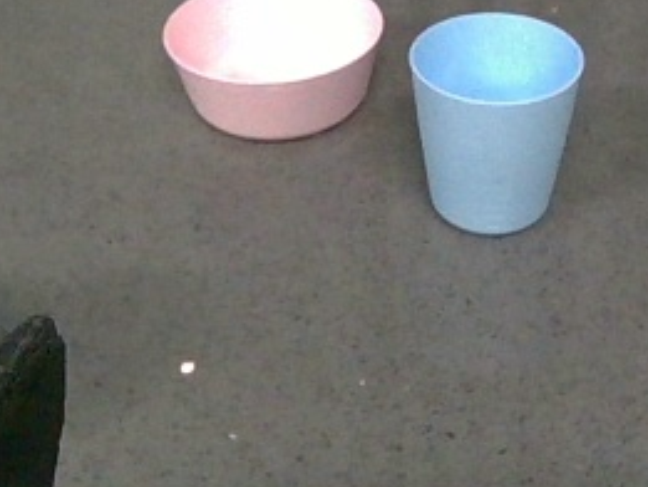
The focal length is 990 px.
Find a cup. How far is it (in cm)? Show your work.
Position in the image: (495, 73)
Edges: (496, 13), (496, 234)
Size in pixels = 234 - 13 = 221 px
Real size: about 10.3 cm
Distance from the camera = focal length * real size / size in pixels = 990 * 10.3 / 221 = 46.1 cm
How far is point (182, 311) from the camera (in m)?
0.417
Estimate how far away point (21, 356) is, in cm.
8.9
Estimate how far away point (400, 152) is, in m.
0.512
